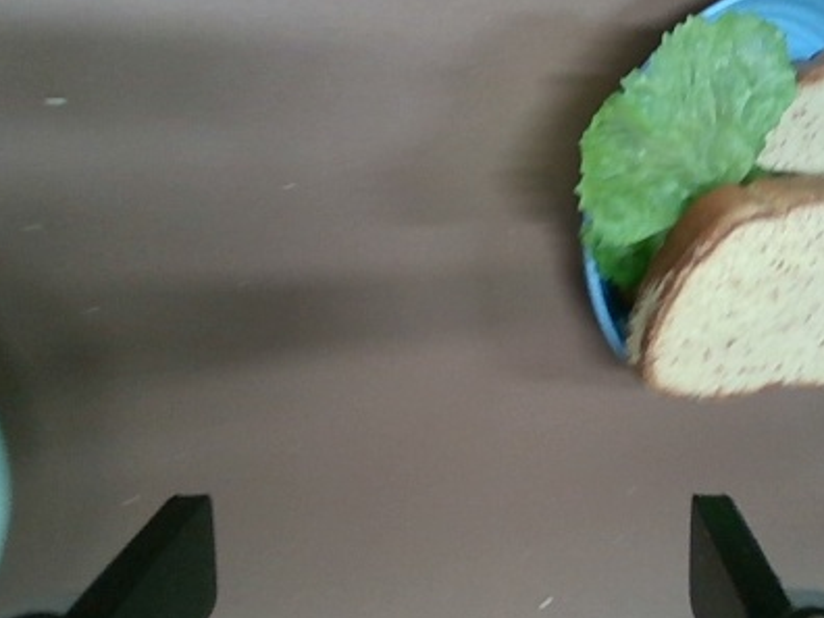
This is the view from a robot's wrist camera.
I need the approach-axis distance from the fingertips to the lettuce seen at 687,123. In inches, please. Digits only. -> 5.9
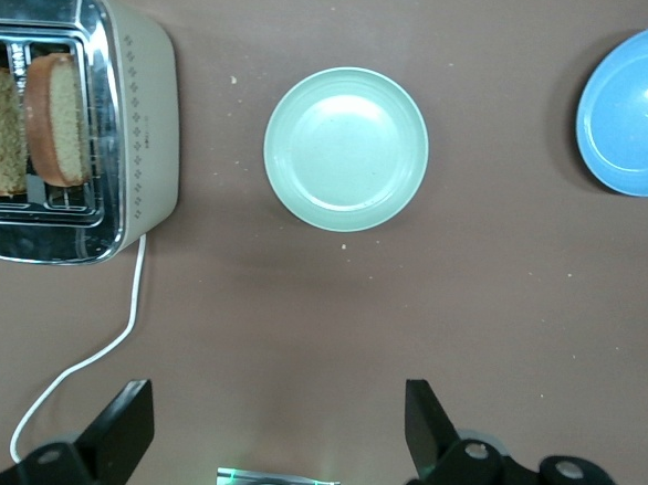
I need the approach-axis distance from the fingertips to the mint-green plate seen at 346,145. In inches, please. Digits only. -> 15.2
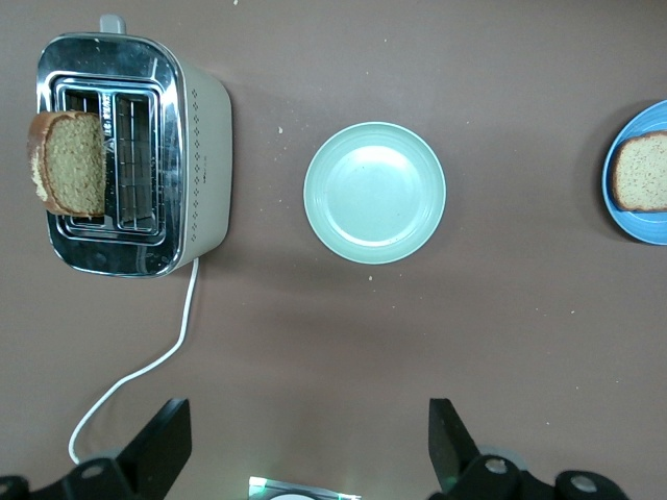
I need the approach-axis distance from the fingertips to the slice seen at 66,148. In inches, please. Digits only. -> 9.5
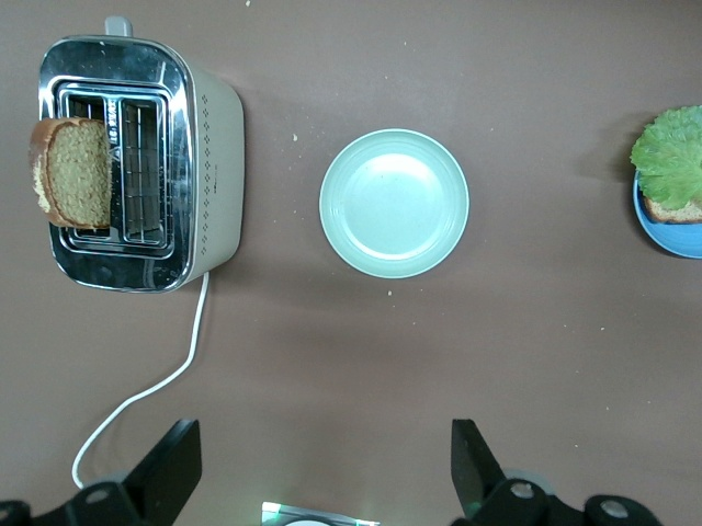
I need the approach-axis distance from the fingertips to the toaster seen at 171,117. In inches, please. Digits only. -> 10.1
